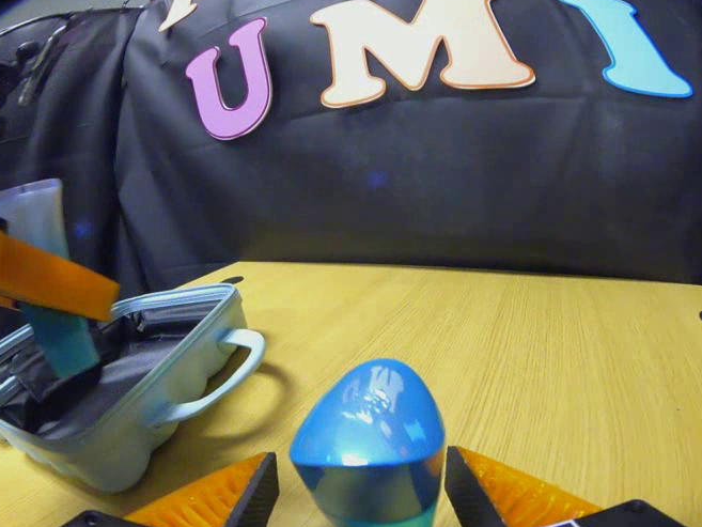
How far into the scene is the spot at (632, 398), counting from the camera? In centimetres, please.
I'd estimate 19.5 cm.
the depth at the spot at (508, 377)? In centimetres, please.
About 27.1 cm.
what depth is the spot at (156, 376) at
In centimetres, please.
Around 23.2 cm.
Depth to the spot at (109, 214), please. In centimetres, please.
Somewhere near 89.9 cm.
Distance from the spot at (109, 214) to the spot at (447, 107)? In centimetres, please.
My estimate is 101.9 cm.
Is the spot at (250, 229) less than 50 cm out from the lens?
nope
